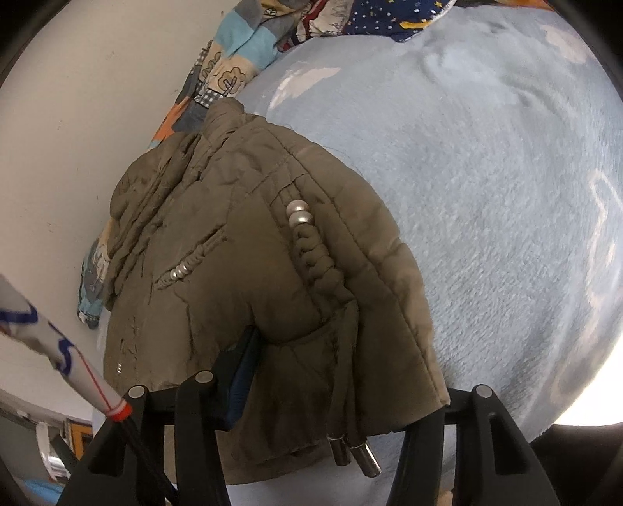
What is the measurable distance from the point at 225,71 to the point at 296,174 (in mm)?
672

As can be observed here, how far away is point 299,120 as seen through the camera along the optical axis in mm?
228

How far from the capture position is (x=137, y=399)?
5.6 cm

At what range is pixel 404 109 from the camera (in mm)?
138

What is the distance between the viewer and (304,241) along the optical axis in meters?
0.101

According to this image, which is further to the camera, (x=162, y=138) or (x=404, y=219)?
(x=162, y=138)

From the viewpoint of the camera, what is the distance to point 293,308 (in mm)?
100

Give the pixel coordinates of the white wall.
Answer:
[78, 116]

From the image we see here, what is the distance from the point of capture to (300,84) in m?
0.286

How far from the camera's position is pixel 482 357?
78 mm

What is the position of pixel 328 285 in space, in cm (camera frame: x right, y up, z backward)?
(0.8, -0.6, -9.2)

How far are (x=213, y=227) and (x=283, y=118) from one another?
18.9 centimetres

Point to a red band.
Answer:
(119,411)

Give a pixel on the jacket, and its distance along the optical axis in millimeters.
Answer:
[233, 253], 131 millimeters

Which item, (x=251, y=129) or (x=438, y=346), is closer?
(x=438, y=346)

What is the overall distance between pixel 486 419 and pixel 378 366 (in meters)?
0.044

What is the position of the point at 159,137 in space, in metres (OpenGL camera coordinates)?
(-0.513, 0.455, -0.617)

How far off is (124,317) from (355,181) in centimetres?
36.3

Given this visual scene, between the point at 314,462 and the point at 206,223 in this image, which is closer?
the point at 314,462

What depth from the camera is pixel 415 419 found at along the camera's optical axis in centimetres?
5.6
